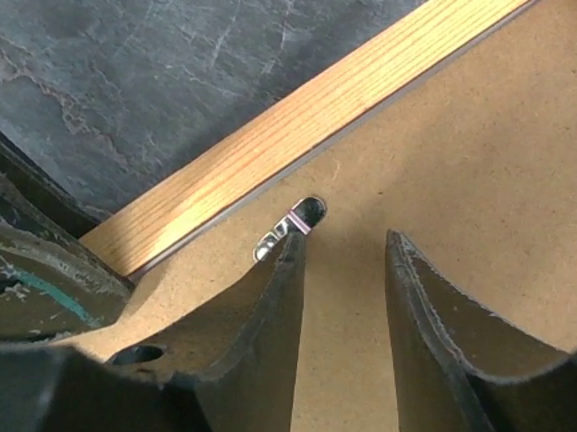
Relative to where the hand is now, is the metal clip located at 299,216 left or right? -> left
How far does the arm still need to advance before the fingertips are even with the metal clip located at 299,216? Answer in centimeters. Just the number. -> 0.9
